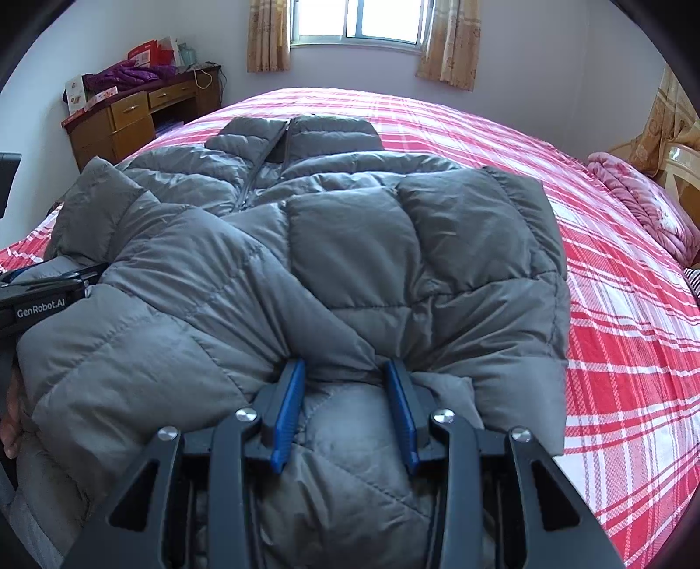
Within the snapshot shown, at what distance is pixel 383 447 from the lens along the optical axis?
0.248 ft

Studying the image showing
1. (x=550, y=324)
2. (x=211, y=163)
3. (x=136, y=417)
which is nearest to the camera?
(x=136, y=417)

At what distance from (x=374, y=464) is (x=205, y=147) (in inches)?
12.35

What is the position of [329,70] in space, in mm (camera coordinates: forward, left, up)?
(1360, 80, 1593)

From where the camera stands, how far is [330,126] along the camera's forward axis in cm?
23.3

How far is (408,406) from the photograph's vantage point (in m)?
0.079

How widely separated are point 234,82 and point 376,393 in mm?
2339

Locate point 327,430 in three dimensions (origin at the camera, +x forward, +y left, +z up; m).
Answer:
(0.084, 0.004, -0.045)

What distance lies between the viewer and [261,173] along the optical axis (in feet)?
0.716

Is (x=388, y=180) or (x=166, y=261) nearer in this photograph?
(x=166, y=261)

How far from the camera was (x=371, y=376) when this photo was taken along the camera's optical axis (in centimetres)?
11.1

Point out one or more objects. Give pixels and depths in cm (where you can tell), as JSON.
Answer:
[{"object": "pink blanket", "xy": [643, 205]}, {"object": "jacket", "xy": [350, 244], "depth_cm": 12.2}]

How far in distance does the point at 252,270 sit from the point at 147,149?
515 millimetres

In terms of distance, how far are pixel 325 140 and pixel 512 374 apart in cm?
24.2

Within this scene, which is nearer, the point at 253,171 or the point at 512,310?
the point at 512,310

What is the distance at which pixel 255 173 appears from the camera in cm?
21.7

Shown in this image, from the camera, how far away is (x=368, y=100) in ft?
2.206

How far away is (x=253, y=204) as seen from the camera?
0.573 ft
